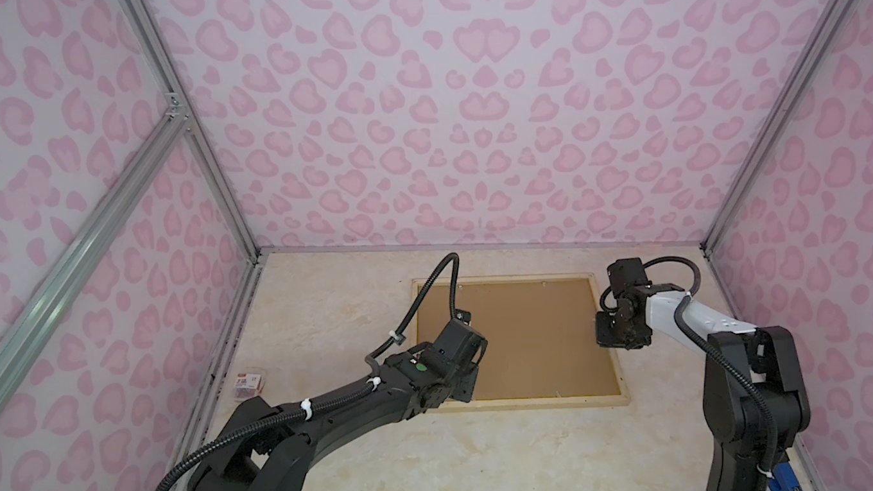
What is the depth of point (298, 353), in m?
1.04
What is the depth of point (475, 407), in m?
0.94
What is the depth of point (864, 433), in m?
0.82
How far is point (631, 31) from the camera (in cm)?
87.3
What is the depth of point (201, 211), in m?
1.06
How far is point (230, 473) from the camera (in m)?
0.47
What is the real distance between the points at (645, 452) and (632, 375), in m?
0.16
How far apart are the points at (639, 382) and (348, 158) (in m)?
0.78
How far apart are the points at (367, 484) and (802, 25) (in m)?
1.13
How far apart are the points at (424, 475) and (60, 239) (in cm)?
67.8
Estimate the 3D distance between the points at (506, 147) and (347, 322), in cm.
52.5
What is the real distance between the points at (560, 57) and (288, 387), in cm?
84.4
